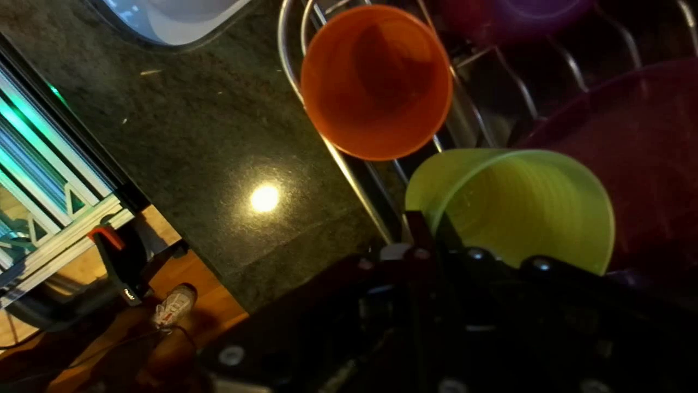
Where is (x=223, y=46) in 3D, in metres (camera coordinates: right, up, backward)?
(-0.107, 0.126, -0.333)

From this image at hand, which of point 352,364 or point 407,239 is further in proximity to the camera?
point 407,239

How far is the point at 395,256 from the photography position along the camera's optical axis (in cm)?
13.3

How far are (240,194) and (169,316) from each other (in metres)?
1.448

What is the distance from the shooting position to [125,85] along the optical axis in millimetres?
357

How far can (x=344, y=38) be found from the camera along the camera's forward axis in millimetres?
215

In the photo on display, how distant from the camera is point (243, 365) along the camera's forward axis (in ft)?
0.271

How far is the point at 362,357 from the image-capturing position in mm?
114

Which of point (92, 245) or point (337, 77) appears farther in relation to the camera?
point (92, 245)

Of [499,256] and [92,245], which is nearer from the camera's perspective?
[499,256]

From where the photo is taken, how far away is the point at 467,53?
274mm

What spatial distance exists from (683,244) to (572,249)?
19.7 centimetres

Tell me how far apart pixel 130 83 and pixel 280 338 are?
0.347 meters

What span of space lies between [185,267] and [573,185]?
1.638m

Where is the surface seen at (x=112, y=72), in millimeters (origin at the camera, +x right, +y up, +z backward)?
(-211, 110, -352)

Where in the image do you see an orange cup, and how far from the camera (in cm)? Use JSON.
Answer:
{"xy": [375, 82], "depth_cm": 26.6}

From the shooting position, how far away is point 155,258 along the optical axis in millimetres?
564

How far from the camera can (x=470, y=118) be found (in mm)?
296
